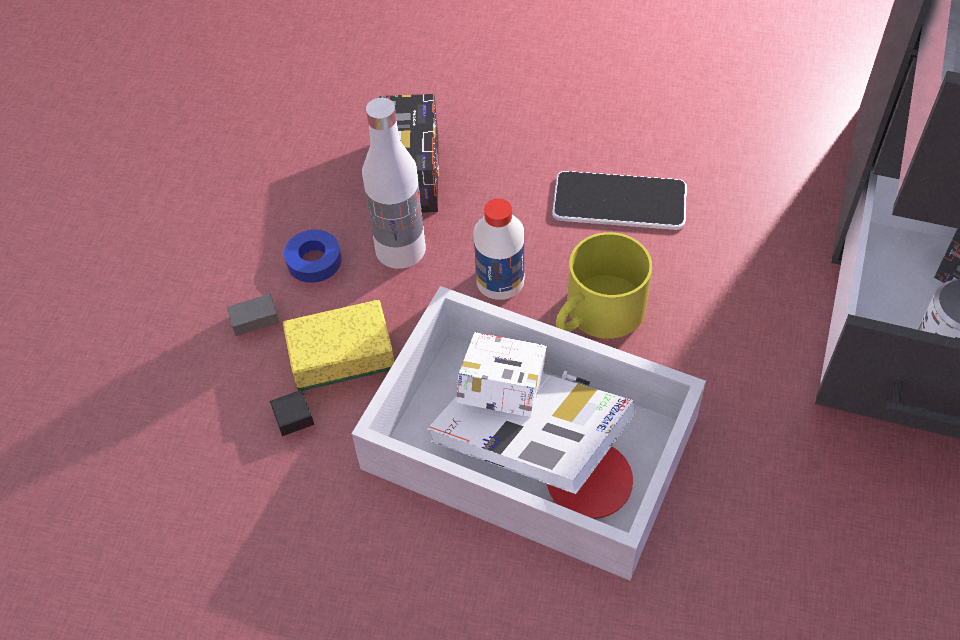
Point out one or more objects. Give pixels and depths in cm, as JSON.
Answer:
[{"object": "bottle", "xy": [499, 251], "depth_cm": 124.3}, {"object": "sponge", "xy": [338, 345], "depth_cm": 123.7}]

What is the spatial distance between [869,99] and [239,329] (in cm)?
78.1

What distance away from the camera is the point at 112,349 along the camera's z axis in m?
1.293

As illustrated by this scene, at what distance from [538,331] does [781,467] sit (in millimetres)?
287

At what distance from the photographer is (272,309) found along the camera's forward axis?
4.241 ft

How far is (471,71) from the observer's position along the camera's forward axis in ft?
5.040

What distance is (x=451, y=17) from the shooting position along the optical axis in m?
1.601

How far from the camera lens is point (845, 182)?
1.400m

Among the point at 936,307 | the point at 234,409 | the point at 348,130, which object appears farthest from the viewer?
the point at 348,130

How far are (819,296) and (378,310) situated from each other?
502mm

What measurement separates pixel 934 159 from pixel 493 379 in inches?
18.20

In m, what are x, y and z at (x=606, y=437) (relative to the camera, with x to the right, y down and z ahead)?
(0.124, 0.116, 1.122)

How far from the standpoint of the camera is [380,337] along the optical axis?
1.241 metres

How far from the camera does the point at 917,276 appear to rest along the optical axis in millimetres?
1303

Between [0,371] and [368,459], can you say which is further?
[0,371]

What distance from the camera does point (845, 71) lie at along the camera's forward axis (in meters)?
1.512

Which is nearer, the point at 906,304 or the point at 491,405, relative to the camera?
the point at 491,405

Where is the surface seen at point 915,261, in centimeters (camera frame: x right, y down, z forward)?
(50.2, -6.7, 131.6)
